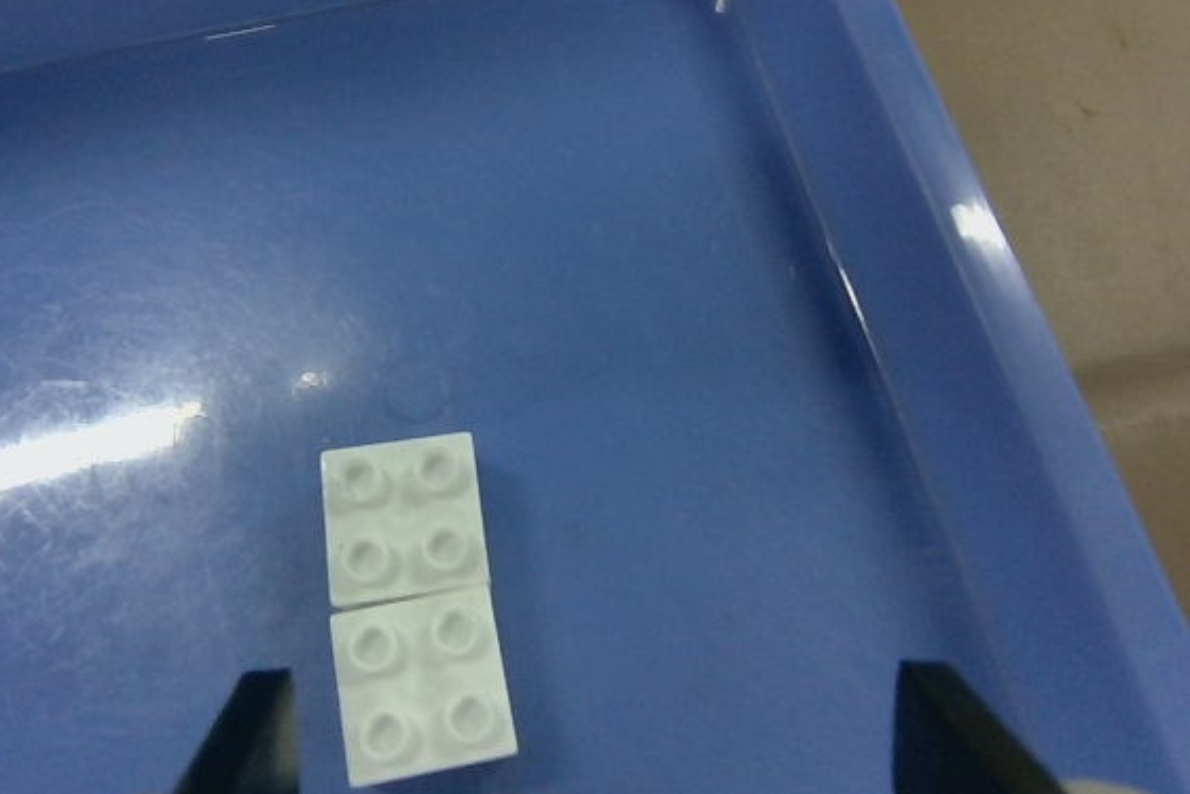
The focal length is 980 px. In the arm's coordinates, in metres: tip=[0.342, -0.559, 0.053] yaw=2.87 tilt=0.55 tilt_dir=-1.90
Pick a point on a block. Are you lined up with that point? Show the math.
Block: at (424, 706)
Spot straight below the gripper: (568, 713)
Gap right in the image ≈ -0.029 m
Gap up in the image ≈ 0.000 m
Image right, in the arm's axes = (cos(yaw), sin(yaw)) = (cos(2.87), sin(2.87)) = (-0.963, 0.268)
Image up, in the arm's axes = (-sin(yaw), cos(yaw)) = (-0.268, -0.963)
Move = gap right × image right + gap up × image up = -0.029 × (-0.963, 0.268) + 0.000 × (-0.268, -0.963) = (0.028, -0.008) m
New position = tip + move = (0.342, -0.559) + (0.028, -0.008) = (0.370, -0.567) m
Distance to move = √(0.028² + (-0.008)²) = 0.029 m
Lined up (within 0.02 m)? 0.029 ≥ 0.02, so no
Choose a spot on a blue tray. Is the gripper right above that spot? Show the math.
Blue tray: at (538, 142)
Spot straight below the gripper: (568, 713)
Gap right in the image ≈ -0.003 m
Gap up in the image ≈ 0.140 m
Image right, in the arm's axes = (cos(yaw), sin(yaw)) = (cos(2.87), sin(2.87)) = (-0.963, 0.268)
Image up, in the arm's axes = (-sin(yaw), cos(yaw)) = (-0.268, -0.963)
Move = gap right × image right + gap up × image up = -0.003 × (-0.963, 0.268) + 0.140 × (-0.268, -0.963) = (-0.035, -0.136) m
New position = tip + move = (0.342, -0.559) + (-0.035, -0.136) = (0.307, -0.695) m
Distance to move = √((-0.035)² + (-0.136)²) = 0.140 m
Lined up (within 0.02 m)? 0.140 ≥ 0.02, so no
